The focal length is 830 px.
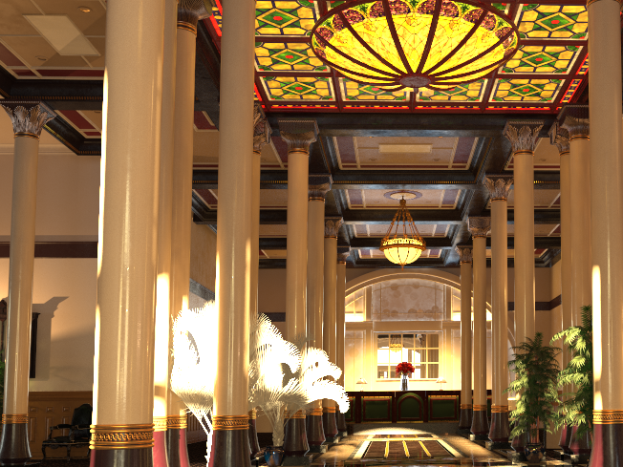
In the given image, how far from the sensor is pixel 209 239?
25130mm

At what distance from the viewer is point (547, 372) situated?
12.6 m

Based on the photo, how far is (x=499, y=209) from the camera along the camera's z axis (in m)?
17.7

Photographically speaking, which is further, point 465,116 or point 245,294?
point 465,116

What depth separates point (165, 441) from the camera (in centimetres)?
862

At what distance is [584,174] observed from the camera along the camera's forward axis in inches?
527

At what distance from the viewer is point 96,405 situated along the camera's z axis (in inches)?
204

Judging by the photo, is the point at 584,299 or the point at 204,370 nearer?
the point at 204,370

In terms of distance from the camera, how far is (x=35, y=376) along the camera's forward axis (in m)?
17.3

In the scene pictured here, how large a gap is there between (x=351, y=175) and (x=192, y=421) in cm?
827

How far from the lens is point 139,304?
208 inches

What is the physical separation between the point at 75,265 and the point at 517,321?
29.7 feet

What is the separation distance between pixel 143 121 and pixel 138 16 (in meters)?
0.66

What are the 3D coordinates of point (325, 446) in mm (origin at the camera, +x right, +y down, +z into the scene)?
(330, 4390, 16954)

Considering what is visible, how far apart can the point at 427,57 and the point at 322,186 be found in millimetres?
6889

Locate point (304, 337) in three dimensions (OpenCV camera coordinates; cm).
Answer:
(-9, 173, 1385)

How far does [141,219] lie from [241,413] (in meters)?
3.66

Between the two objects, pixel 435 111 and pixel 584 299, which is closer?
pixel 584 299

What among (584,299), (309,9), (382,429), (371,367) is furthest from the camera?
(371,367)

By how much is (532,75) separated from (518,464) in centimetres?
619

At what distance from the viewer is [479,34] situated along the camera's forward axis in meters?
11.3

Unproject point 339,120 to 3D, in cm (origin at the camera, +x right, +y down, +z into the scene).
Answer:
(51, -199, 1525)

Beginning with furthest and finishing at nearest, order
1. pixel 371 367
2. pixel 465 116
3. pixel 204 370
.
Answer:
pixel 371 367 → pixel 465 116 → pixel 204 370
